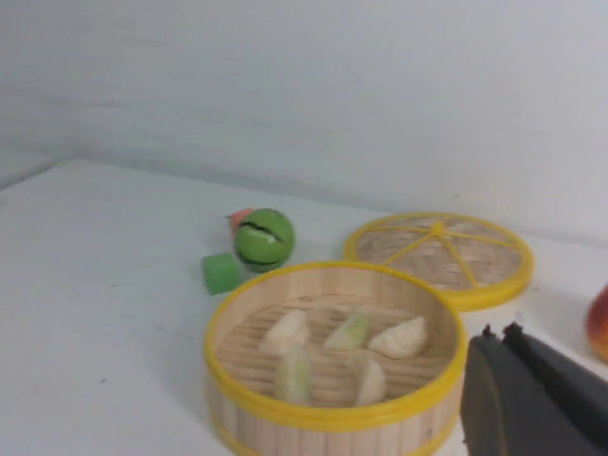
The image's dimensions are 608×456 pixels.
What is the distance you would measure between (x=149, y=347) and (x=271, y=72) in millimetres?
458

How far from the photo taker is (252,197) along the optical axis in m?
0.923

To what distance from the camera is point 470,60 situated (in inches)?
28.49

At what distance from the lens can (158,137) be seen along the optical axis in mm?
1005

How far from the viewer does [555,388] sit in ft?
0.298

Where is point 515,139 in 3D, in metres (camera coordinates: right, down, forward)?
(0.264, -0.111, 0.739)

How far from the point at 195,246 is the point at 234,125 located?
241 millimetres

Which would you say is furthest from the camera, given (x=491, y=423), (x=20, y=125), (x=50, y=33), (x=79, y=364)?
(x=20, y=125)

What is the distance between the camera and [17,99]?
111.0 centimetres

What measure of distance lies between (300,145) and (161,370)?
449mm

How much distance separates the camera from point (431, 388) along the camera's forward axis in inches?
16.46

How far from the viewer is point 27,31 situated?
1021mm

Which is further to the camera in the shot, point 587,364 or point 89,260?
point 89,260

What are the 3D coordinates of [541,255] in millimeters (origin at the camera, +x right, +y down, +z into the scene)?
(288, 34, 716)

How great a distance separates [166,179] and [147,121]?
0.106 metres

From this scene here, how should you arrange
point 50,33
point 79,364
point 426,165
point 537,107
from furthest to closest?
1. point 50,33
2. point 426,165
3. point 537,107
4. point 79,364

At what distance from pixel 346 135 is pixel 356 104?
0.165ft

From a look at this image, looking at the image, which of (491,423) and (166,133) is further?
(166,133)

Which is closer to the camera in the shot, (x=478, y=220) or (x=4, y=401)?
(x=4, y=401)

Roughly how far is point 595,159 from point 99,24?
0.770 metres

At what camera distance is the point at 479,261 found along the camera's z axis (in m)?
0.659

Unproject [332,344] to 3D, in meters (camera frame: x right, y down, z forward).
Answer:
(0.025, 0.105, 0.516)

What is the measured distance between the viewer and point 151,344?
0.584 metres
